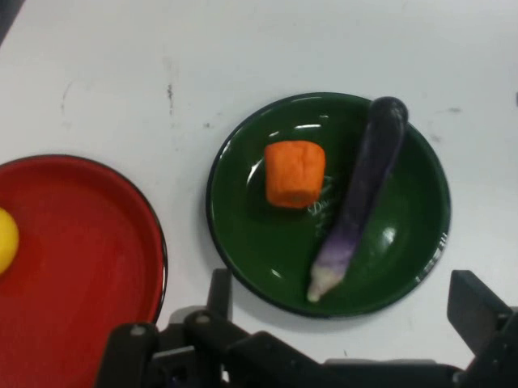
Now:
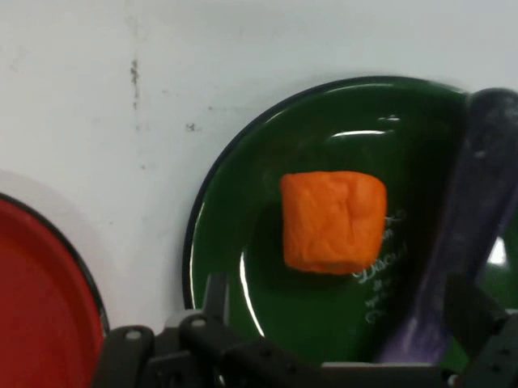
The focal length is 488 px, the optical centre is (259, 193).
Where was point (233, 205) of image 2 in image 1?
[235, 169]
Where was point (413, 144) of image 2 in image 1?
[344, 133]
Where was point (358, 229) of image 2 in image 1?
[308, 173]
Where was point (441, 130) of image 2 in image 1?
[359, 124]
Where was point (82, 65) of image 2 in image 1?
[135, 87]
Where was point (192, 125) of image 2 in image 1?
[207, 124]
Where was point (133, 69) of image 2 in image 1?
[169, 90]
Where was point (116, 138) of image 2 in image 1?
[158, 132]
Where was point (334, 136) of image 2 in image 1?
[296, 127]
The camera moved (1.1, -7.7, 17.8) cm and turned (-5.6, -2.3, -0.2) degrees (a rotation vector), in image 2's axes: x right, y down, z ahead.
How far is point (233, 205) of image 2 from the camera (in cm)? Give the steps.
In image 1: (235, 169)
Lens distortion: small
With the camera's turn undone = (235, 169) rotated by (5.6, 2.3, 0.2) degrees = (255, 121)
Shift in y = 121 - 205 = -84 px
Pixels from centre = 121 - 193 = -72 px
Depth = (focal length * move down - pixels from centre * move ahead) / shift = (488 * (-7.7) - (-72) * 17.8) / (-84) = (-3757.6 - (-1281.6)) / (-84) = -2476 / (-84) = 29.5 cm
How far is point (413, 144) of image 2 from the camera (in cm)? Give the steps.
In image 1: (344, 133)
Lens distortion: small
With the camera's turn undone = (344, 133) rotated by (5.6, 2.3, 0.2) degrees = (366, 83)
Shift in y = 83 - 144 = -61 px
Pixels from centre = 83 - 193 = -110 px
Depth = (focal length * move down - pixels from centre * move ahead) / shift = (488 * (-7.7) - (-110) * 17.8) / (-61) = (-3757.6 - (-1958)) / (-61) = -1799.6 / (-61) = 29.5 cm
